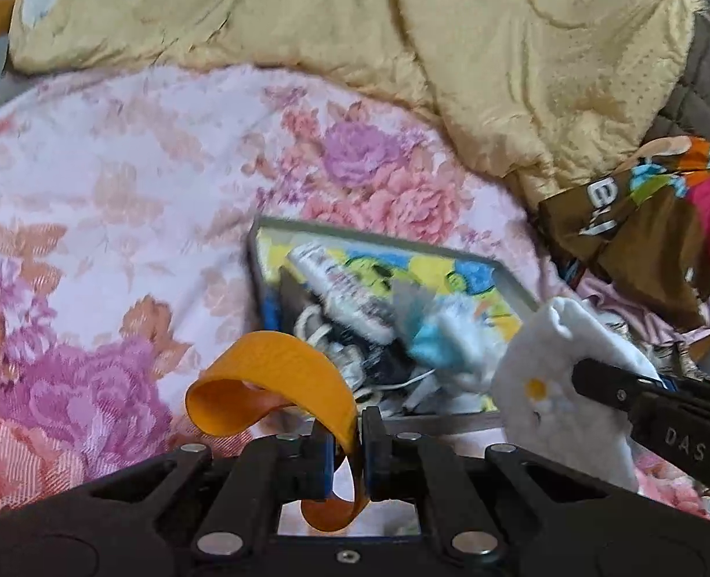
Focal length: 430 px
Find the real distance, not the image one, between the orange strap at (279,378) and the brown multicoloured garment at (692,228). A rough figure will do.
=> Around 0.67 m, point to point.
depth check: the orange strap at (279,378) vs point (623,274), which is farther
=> Probably point (623,274).
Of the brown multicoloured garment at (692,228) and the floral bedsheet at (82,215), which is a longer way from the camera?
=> The brown multicoloured garment is further away.
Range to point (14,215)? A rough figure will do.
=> Maybe 0.21 m.
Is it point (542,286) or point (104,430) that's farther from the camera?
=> My answer is point (542,286).
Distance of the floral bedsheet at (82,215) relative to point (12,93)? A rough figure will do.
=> It's about 0.31 m.
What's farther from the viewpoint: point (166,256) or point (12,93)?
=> Point (12,93), it's more distant.
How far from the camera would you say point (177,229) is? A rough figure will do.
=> Roughly 0.35 m.
